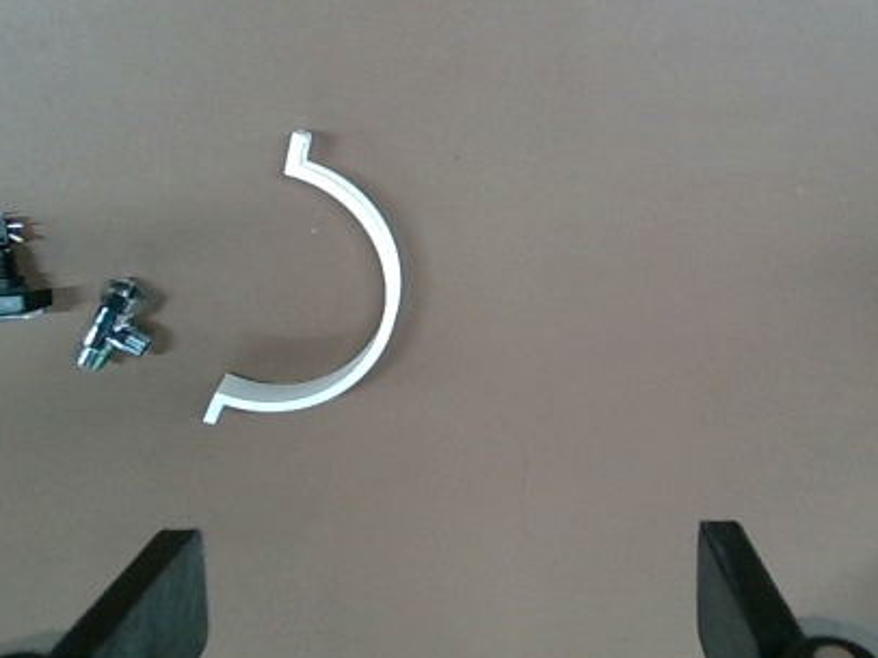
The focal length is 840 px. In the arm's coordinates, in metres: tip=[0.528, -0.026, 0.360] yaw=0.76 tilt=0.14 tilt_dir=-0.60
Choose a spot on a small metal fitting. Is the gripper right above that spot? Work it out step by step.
Small metal fitting: at (115, 327)
Where the gripper would land: (473, 194)
Gap right in the image ~ -0.225 m
Gap up in the image ~ -0.074 m
Image right, in the arm's axes = (cos(yaw), sin(yaw)) = (cos(0.76), sin(0.76)) = (0.725, 0.689)
Image up, in the arm's axes = (-sin(yaw), cos(yaw)) = (-0.689, 0.725)
Move = gap right * image right + gap up * image up = -0.225 * (0.725, 0.689) + (-0.074) * (-0.689, 0.725) = (-0.112, -0.209) m
New position = tip + move = (0.528, -0.026) + (-0.112, -0.209) = (0.416, -0.235) m
Distance to move = sqrt((-0.112)**2 + (-0.209)**2) = 0.237 m
Lined up (within 0.02 m)? 0.237 >= 0.02, so no
